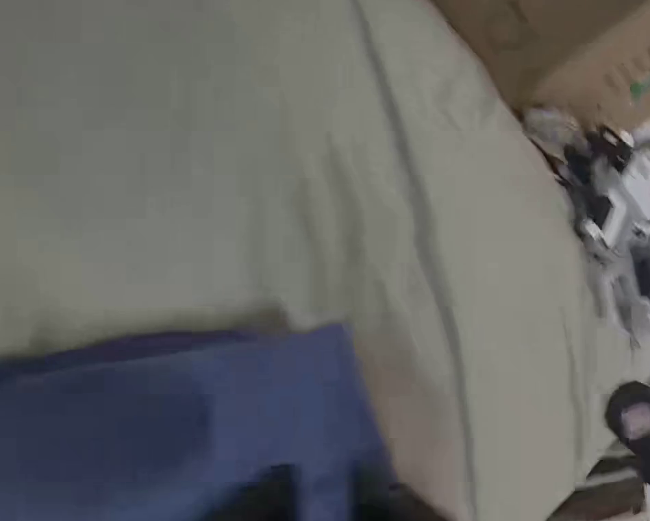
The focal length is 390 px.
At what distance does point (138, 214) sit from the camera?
0.699ft

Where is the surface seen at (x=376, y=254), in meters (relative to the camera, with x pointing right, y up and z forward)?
(0.039, 0.005, 0.298)

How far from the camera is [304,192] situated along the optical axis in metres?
0.289

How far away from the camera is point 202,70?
0.295 metres

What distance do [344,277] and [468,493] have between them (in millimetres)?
187

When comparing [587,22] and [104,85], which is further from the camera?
[587,22]

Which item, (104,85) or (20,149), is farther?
(104,85)

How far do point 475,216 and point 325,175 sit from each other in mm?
194

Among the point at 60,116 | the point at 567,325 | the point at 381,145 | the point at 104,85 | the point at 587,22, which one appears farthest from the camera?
the point at 587,22

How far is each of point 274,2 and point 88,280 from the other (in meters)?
0.404

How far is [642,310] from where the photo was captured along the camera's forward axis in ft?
1.854

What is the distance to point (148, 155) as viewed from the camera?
234 millimetres

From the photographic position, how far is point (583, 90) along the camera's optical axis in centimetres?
67.1

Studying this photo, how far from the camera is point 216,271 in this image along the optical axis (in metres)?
0.223

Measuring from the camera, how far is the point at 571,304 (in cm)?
47.3

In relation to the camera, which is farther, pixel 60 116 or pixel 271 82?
pixel 271 82

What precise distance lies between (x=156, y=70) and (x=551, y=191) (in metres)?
0.631

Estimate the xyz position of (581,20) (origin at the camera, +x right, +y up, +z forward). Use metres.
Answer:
(0.479, 0.475, 0.554)

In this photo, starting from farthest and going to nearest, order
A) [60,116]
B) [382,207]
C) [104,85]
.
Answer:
[382,207], [104,85], [60,116]

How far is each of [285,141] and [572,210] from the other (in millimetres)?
612

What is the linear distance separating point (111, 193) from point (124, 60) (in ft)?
0.433

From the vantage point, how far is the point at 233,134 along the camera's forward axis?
28.0 centimetres

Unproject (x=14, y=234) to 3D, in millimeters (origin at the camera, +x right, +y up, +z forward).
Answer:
(-168, 19, 168)
